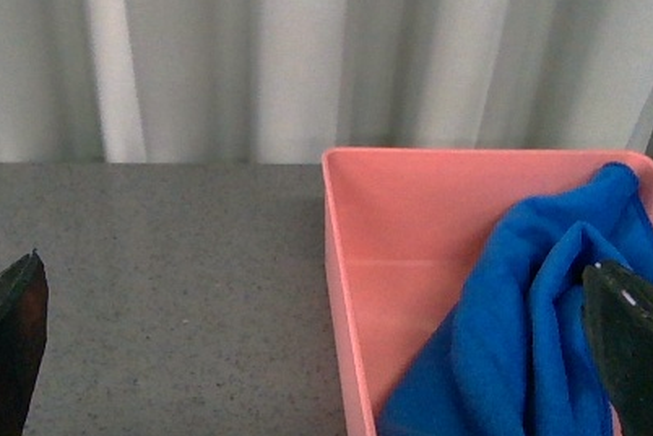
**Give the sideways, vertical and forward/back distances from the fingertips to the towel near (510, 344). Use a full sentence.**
The move that takes the tool tip to the towel near (510, 344), in its own frame, is 15 centimetres to the right, 23 centimetres down and 19 centimetres forward.

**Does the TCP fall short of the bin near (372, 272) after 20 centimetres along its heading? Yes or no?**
Yes

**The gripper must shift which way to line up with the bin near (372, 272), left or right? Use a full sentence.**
To line up with the bin near (372, 272), the gripper must shift right.

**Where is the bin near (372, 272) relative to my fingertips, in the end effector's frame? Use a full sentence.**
The TCP reaches the bin near (372, 272) after a tool-frame translation of 9 centimetres to the right, 29 centimetres down and 32 centimetres forward.

